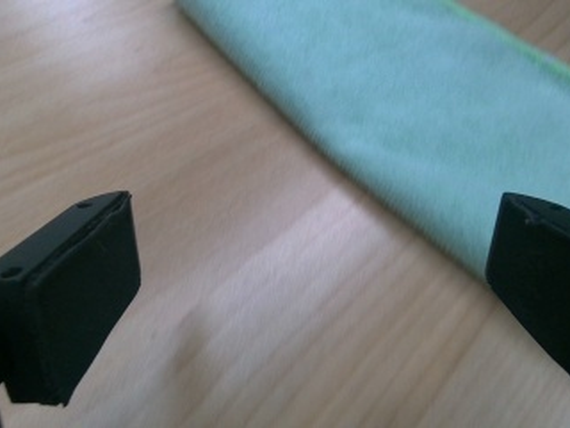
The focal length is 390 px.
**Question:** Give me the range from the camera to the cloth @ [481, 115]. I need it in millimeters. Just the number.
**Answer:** 178

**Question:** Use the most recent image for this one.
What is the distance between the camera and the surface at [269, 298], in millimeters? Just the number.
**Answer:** 137

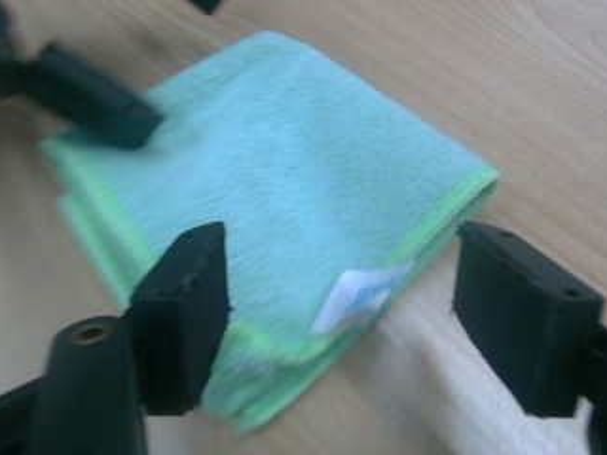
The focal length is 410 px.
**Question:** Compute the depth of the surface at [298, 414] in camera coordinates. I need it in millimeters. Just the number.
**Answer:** 130

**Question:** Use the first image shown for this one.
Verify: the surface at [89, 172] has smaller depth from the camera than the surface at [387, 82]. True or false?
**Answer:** True.

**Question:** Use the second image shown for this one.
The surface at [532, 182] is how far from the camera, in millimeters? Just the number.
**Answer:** 161

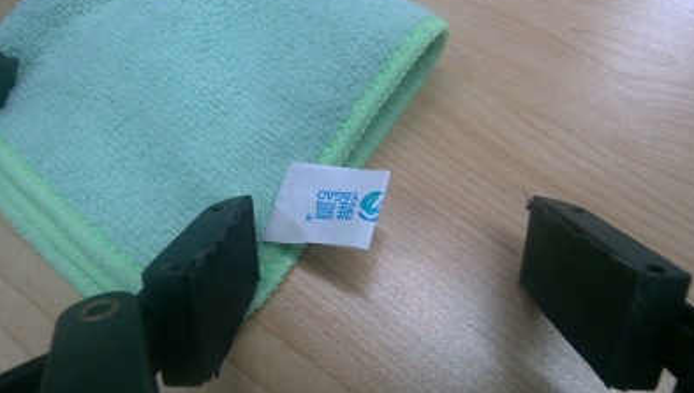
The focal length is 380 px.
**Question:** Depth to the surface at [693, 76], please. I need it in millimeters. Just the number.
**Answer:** 132

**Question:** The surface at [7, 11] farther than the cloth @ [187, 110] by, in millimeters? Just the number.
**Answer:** 55

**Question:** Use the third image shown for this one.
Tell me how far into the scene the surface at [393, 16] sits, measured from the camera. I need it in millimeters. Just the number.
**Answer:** 118

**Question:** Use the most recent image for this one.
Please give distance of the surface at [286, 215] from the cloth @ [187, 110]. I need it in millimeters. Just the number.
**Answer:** 43

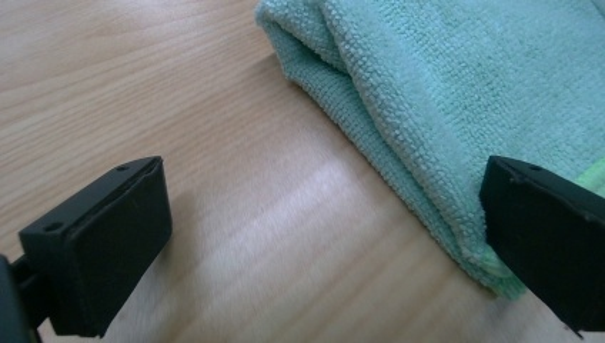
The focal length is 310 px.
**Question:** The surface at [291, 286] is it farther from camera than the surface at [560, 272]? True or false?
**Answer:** True.

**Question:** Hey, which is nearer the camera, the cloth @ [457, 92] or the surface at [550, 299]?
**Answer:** surface at [550, 299]

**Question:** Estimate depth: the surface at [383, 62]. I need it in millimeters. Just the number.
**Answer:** 89

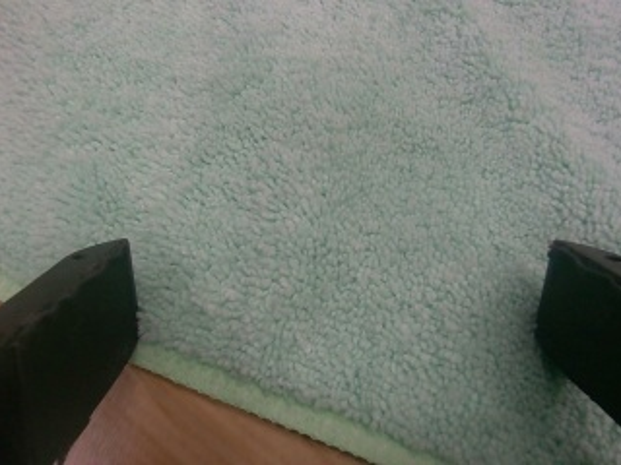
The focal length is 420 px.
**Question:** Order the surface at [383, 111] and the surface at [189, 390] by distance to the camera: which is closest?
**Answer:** surface at [189, 390]

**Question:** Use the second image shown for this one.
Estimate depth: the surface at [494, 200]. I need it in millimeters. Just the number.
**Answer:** 159

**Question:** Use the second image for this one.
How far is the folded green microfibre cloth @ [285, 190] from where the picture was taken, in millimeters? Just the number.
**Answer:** 156

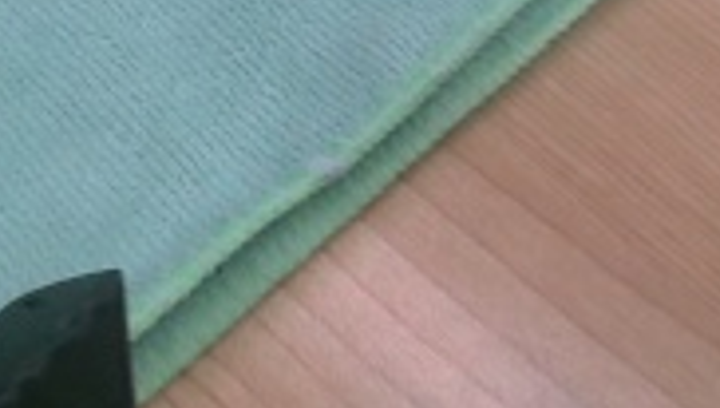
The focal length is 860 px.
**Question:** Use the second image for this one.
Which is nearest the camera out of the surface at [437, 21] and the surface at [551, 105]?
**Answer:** surface at [551, 105]

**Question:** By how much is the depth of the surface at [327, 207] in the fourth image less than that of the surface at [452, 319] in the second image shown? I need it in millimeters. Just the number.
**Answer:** 37

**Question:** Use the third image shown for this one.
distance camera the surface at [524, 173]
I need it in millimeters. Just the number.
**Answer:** 117

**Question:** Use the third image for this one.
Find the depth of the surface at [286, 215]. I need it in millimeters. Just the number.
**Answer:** 93

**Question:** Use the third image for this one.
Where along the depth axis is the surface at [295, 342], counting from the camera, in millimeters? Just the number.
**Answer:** 97

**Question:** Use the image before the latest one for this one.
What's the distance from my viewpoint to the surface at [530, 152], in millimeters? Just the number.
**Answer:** 104

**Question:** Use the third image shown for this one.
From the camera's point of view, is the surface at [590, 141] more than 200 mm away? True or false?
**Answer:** False.

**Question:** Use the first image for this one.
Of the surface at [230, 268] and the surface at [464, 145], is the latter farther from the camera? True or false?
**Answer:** True.

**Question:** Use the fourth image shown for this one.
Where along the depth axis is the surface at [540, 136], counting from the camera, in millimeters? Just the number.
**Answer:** 100

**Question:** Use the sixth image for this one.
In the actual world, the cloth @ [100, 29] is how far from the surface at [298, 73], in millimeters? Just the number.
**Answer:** 41

